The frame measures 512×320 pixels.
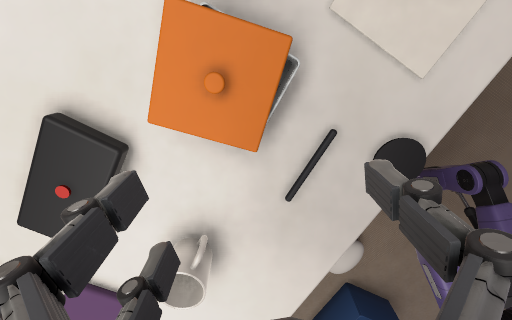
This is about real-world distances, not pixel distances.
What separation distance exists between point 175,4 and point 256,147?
0.195 metres

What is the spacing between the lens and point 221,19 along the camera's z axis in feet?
0.943

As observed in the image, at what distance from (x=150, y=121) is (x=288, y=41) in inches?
8.03

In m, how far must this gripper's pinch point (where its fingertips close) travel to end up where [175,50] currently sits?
0.236

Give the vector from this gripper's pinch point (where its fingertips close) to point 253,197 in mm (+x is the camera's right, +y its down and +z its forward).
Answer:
(-7, 44, 298)

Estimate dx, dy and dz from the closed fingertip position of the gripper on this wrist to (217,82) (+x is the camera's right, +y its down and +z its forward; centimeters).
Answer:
(-4.8, -11.7, 14.5)

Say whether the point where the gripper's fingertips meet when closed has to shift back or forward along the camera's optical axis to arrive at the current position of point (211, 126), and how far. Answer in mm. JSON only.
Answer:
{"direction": "forward", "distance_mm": 181}

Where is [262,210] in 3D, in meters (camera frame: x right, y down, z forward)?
(0.012, 0.094, 0.461)

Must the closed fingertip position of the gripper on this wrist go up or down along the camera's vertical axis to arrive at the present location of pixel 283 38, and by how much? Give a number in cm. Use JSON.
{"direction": "up", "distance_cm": 16.9}

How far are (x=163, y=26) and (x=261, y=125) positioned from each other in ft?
0.543

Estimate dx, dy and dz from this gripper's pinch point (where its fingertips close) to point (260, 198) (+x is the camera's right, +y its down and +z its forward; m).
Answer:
(0.006, 0.046, 0.299)

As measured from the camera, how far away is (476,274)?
7.2cm

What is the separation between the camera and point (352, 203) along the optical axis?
0.458 m

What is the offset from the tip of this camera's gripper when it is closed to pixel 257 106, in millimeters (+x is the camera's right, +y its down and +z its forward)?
(0, -94, 172)

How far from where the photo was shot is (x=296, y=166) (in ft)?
1.409

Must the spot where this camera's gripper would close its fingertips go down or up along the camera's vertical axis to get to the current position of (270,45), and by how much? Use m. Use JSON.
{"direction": "up", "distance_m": 0.162}

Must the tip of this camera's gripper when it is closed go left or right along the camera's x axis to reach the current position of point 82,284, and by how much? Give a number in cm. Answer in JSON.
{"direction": "left", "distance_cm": 6.7}

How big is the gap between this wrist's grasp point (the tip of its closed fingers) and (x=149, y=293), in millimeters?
78

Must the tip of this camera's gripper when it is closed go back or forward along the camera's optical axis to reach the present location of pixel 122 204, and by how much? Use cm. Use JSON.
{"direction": "back", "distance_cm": 2.9}

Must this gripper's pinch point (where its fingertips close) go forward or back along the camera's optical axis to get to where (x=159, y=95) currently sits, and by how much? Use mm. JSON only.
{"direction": "forward", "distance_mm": 165}
